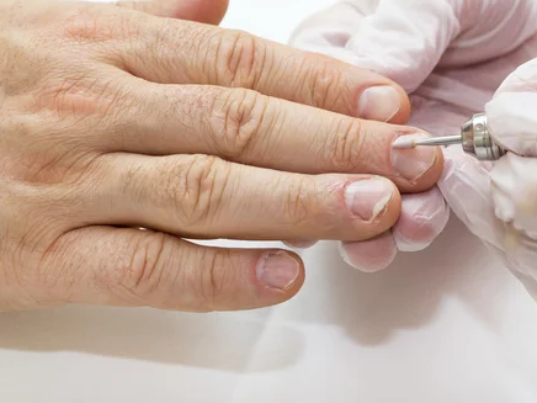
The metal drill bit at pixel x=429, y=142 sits 24.9cm from the camera.
